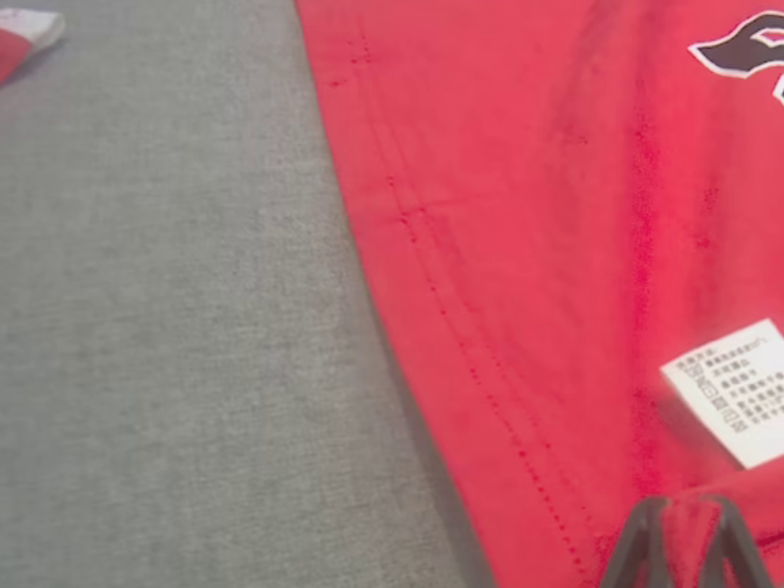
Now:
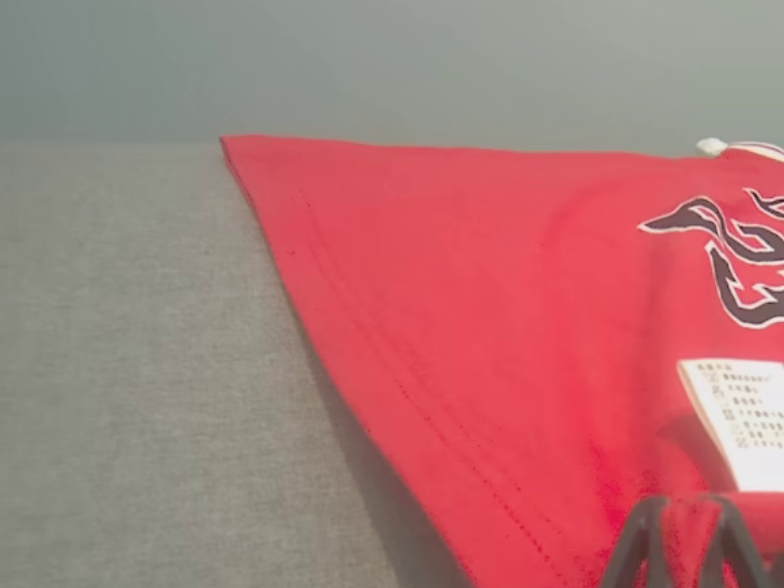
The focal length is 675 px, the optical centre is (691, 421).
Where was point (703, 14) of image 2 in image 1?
out of view
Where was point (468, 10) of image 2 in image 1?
out of view
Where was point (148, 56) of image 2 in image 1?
out of view
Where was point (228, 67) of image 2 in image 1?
out of view
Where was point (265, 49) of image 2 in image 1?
out of view
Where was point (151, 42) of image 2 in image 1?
out of view
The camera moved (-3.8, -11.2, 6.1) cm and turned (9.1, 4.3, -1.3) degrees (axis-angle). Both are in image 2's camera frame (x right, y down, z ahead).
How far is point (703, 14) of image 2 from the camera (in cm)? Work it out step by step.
In image 1: out of view, so can't triangulate
Depth by eye ≈ 56.5 cm
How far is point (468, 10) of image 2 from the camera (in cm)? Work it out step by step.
In image 1: out of view, so can't triangulate
Depth by eye ≈ 50.0 cm
